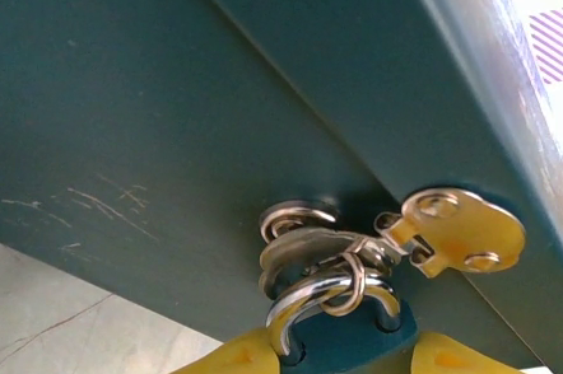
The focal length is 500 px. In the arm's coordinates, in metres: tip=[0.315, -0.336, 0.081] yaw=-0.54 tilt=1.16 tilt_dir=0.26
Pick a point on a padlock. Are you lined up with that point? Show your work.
Padlock: pixel (342, 343)
Where the gripper would land if lowered vertically: (139, 351)
Error right in the picture ≈ -0.013 m (measured parallel to the ground, though from here the point appears right of the landing spot)
Error up in the picture ≈ 0.004 m
Picture right, in the arm's axes = (cos(yaw), sin(yaw)) = (cos(-0.54), sin(-0.54)) = (0.858, -0.514)
Picture up, in the arm's axes = (-sin(yaw), cos(yaw)) = (0.514, 0.858)
Move = error right × picture right + error up × picture up = -0.013 × (0.858, -0.514) + 0.004 × (0.514, 0.858) = (-0.009, 0.010) m
Goal = tip + move = (0.315, -0.336) + (-0.009, 0.010) = (0.306, -0.326) m
Distance to move = √((-0.009)² + 0.010²) = 0.013 m
Lined up (within 0.02 m)? 0.013 < 0.02, so yes
